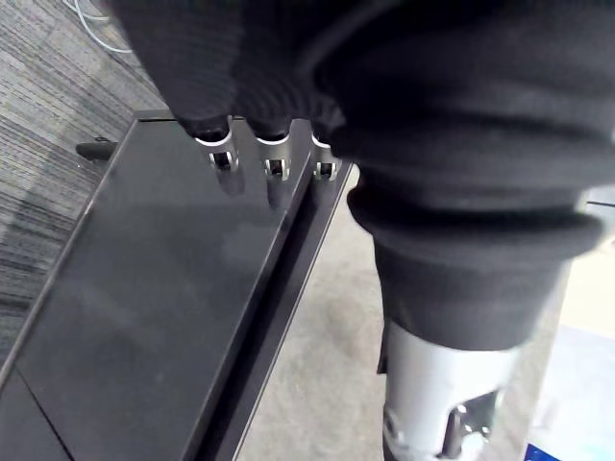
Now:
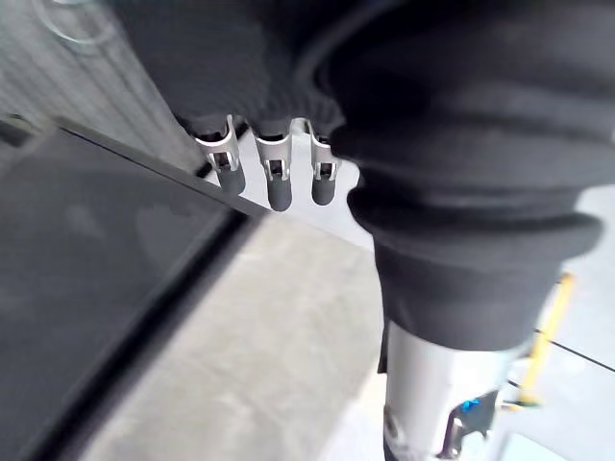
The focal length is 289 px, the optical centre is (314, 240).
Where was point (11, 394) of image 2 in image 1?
[264, 342]
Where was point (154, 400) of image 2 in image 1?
hidden
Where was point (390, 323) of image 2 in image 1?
on the gripper
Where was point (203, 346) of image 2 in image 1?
hidden
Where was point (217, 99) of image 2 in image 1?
on the gripper
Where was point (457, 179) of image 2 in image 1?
on the gripper
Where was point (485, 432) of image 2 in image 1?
on the gripper
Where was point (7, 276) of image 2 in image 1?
[228, 243]
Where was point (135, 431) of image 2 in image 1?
hidden
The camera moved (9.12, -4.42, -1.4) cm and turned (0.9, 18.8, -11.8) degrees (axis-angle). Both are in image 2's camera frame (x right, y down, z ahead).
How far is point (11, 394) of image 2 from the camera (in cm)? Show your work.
Same point in image 1: (264, 342)
Lens distortion: too large to triangulate
Estimated depth: about 18.8 cm
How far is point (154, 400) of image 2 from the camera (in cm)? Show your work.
Same point in image 1: hidden, so can't triangulate
Estimated depth: about 18.2 cm
